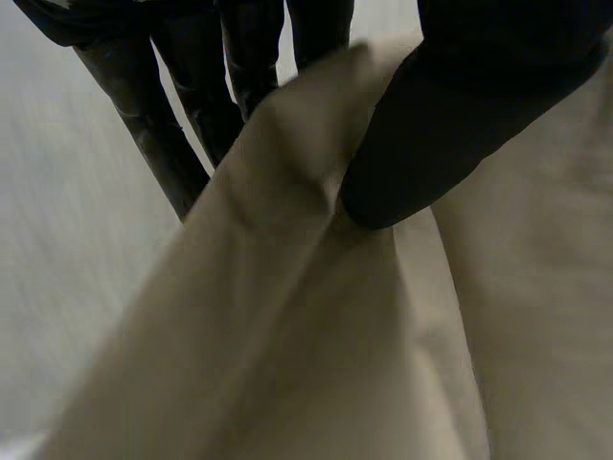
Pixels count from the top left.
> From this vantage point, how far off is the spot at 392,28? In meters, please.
0.825 m
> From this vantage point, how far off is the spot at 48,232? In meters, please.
0.540 m
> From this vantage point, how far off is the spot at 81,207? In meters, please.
0.559 m
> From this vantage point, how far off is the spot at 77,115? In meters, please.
0.556 m
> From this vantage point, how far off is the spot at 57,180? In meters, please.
0.545 m
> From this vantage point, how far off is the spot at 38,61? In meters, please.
0.535 m
